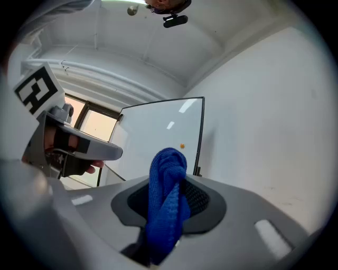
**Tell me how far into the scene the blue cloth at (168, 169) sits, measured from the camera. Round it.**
9 cm

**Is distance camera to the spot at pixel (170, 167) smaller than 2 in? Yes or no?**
No

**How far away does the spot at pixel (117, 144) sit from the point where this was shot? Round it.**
93 cm

